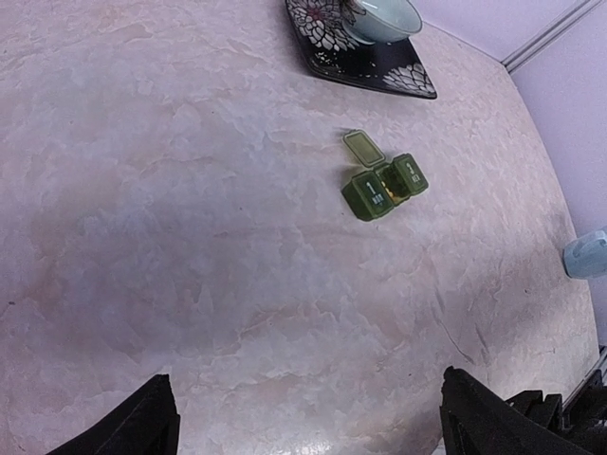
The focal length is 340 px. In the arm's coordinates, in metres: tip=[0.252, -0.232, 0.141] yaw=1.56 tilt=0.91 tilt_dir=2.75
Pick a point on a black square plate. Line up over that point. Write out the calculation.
Black square plate: pixel (391, 68)
Where the gripper would land: (222, 370)
Gap right in the picture ≈ 0.183 m
Gap up in the picture ≈ 0.345 m
Picture right, in the arm's axes = (cos(yaw), sin(yaw)) = (cos(1.56), sin(1.56)) = (0.011, 1.000)
Picture up, in the arm's axes = (-sin(yaw), cos(yaw)) = (-1.000, 0.011)
Move = gap right * picture right + gap up * picture up = 0.183 * (0.011, 1.000) + 0.345 * (-1.000, 0.011) = (-0.343, 0.187) m
New position = tip + move = (0.252, -0.232) + (-0.343, 0.187) = (-0.091, -0.045) m
Length of the move = sqrt((-0.343)^2 + 0.187^2) = 0.391 m
Already lined up (within 0.02 m)? 0.391 >= 0.02, so no
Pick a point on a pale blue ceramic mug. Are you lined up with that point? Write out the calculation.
Pale blue ceramic mug: pixel (374, 21)
Where the gripper would land: (222, 370)
Gap right in the picture ≈ 0.121 m
Gap up in the picture ≈ 0.343 m
Picture right, in the arm's axes = (cos(yaw), sin(yaw)) = (cos(1.56), sin(1.56)) = (0.011, 1.000)
Picture up, in the arm's axes = (-sin(yaw), cos(yaw)) = (-1.000, 0.011)
Move = gap right * picture right + gap up * picture up = 0.121 * (0.011, 1.000) + 0.343 * (-1.000, 0.011) = (-0.342, 0.125) m
New position = tip + move = (0.252, -0.232) + (-0.342, 0.125) = (-0.090, -0.107) m
Length of the move = sqrt((-0.342)^2 + 0.125^2) = 0.364 m
Lined up (within 0.02 m)? 0.364 >= 0.02, so no
